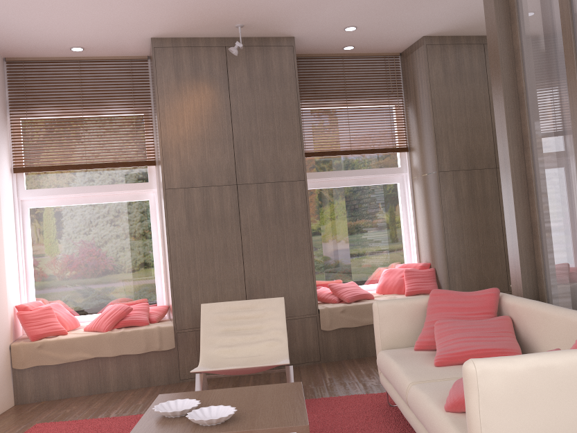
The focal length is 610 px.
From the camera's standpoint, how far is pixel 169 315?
627 cm

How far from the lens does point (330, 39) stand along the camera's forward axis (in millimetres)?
6298

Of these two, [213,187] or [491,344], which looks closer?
[491,344]

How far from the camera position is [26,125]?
6.03m

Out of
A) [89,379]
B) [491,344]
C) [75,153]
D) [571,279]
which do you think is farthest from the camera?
[75,153]

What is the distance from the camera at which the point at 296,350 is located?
5.96 metres

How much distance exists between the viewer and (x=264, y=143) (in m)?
5.99

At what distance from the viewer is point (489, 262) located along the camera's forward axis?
256 inches

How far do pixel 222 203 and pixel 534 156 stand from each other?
2877 mm

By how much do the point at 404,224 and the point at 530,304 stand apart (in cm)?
350

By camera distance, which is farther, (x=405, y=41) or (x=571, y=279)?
(x=405, y=41)

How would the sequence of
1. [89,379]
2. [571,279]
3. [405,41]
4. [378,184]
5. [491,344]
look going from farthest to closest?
[378,184]
[405,41]
[89,379]
[571,279]
[491,344]

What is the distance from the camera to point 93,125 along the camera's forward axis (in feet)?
20.3

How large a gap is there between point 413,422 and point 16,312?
405cm

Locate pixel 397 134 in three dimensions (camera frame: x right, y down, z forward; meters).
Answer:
(1.24, -0.94, 7.04)

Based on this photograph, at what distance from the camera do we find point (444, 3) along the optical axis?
5559 millimetres

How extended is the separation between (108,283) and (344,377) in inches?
102

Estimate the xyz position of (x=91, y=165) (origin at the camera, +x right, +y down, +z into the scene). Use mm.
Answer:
(-1969, -513, 6132)

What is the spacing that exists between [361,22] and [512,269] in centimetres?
284

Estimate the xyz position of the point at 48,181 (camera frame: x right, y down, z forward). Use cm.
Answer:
(-240, -35, 612)

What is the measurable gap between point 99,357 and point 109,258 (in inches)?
45.1

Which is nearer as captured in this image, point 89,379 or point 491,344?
point 491,344

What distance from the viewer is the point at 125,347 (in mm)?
5556
